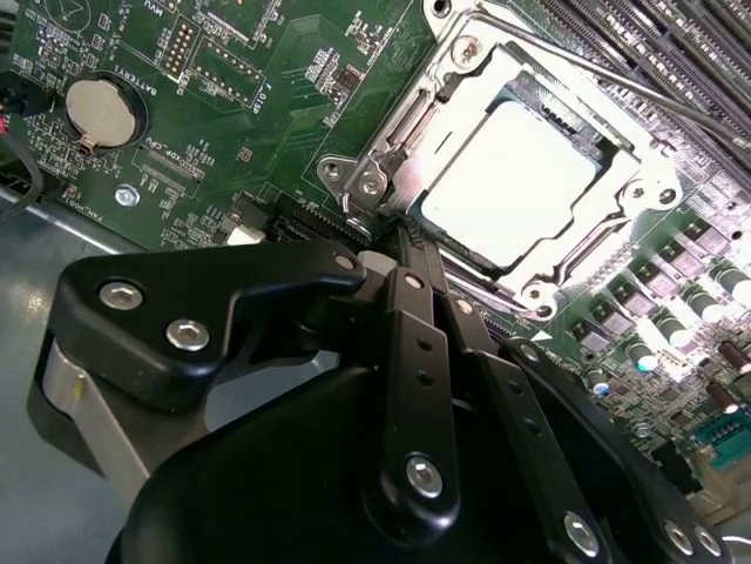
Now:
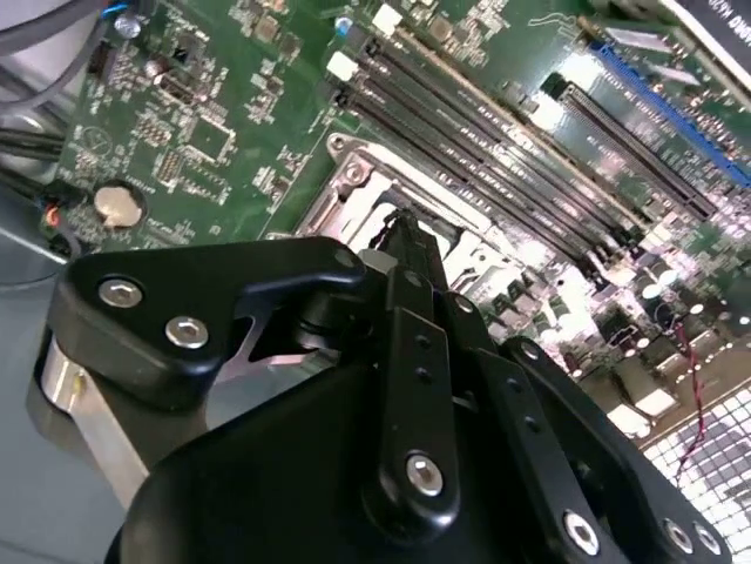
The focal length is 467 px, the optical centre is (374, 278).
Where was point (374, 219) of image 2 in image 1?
[487, 131]
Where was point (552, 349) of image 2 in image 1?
[704, 335]
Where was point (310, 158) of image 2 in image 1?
[396, 32]
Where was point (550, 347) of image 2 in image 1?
[704, 331]
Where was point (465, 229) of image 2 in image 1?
[620, 148]
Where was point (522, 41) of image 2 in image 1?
out of view
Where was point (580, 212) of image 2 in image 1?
out of view
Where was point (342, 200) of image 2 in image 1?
[441, 99]
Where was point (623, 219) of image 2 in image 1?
out of view
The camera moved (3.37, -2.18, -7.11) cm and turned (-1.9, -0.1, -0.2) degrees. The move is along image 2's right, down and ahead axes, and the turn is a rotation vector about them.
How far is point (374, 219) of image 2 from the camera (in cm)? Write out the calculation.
Same point in image 1: (487, 131)
Lens distortion: small
Corrected for the turn = (487, 131) rotated by (1.9, 0.1, 0.2) degrees = (490, 114)
Shift in x = 490 - 374 = 116 px
Pixels from centre = 490 - 374 = 116 px
Depth = (focal length · move right - pixels from centre · move ahead) / shift = (467 · 3.37 - 116 · (-7.11)) / 116 = (1573.79 - (-824.76)) / 116 = 2398.55 / 116 = 20.7 cm
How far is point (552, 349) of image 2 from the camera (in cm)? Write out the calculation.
Same point in image 1: (704, 335)
Lens distortion: small
Corrected for the turn = (704, 335) rotated by (1.9, 0.1, 0.2) degrees = (704, 321)
Shift in x = 704 - 552 = 152 px
Pixels from centre = 704 - 374 = 330 px
Depth = (focal length · move right - pixels from centre · move ahead) / shift = (467 · 3.37 - 330 · (-7.11)) / 152 = (1573.79 - (-2346.3)) / 152 = 3920.09 / 152 = 25.8 cm
